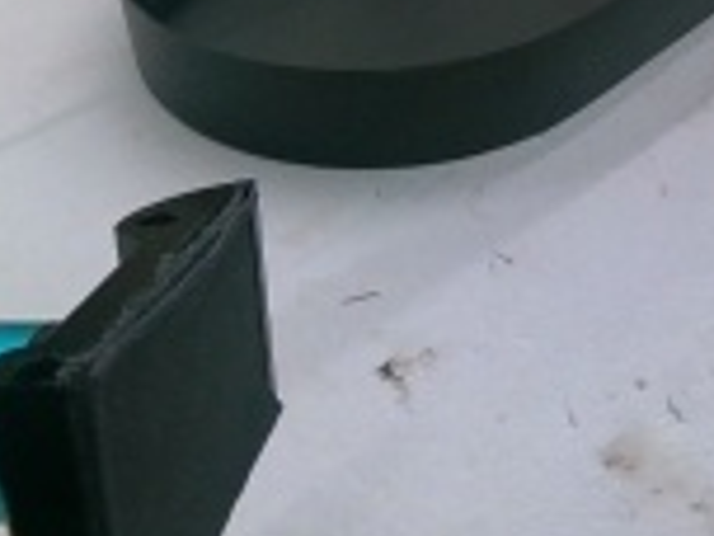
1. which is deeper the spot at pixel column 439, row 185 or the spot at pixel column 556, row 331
That's the spot at pixel column 439, row 185.
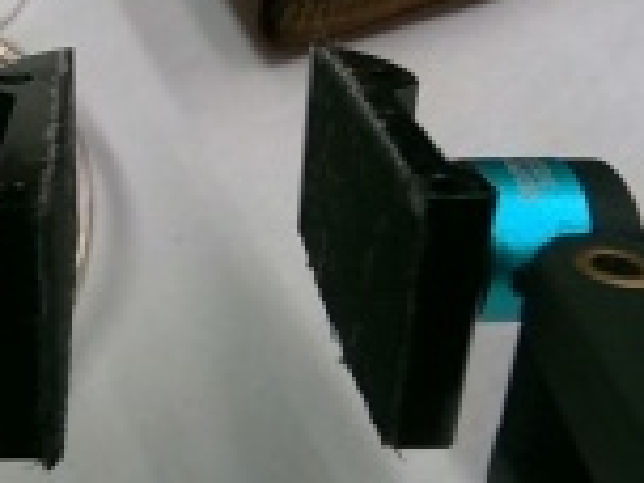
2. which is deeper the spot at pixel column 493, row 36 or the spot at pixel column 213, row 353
That's the spot at pixel column 493, row 36.
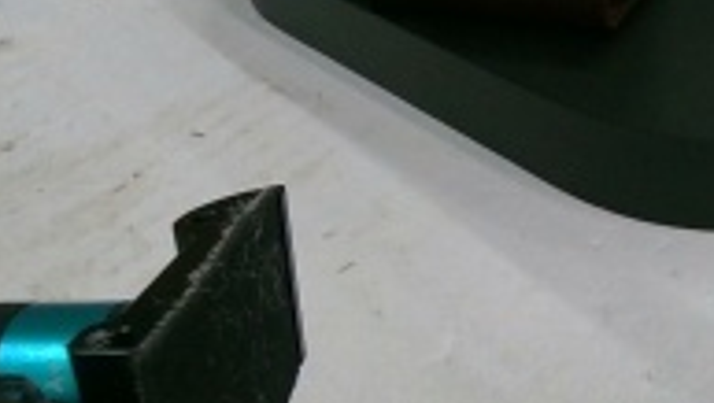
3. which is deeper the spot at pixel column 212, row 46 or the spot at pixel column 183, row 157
That's the spot at pixel column 212, row 46.
